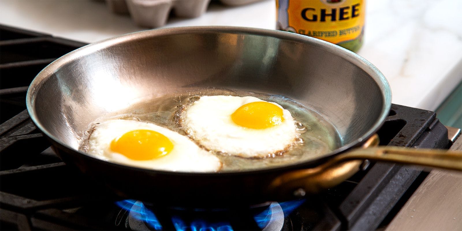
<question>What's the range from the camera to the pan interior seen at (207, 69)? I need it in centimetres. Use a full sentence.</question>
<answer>The pan interior seen at (207, 69) has a depth from the camera of 58.0 centimetres.</answer>
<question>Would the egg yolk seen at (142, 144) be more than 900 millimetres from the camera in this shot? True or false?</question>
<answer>False.</answer>
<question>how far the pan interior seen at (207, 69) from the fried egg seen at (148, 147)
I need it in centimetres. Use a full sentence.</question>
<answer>The distance separating the pan interior seen at (207, 69) and the fried egg seen at (148, 147) is roughly 13.9 centimetres.</answer>
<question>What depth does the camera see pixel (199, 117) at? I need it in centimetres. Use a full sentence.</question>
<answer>Measured from the camera, pixel (199, 117) is 52.2 centimetres away.</answer>
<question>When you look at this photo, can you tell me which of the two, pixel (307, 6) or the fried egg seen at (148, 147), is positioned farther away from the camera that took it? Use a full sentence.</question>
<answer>Looking at pixel (307, 6) and the fried egg seen at (148, 147), the one further back is pixel (307, 6).</answer>
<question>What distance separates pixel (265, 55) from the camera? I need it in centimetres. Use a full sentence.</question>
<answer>The estimated depth of pixel (265, 55) from the camera is 56.6 centimetres.</answer>
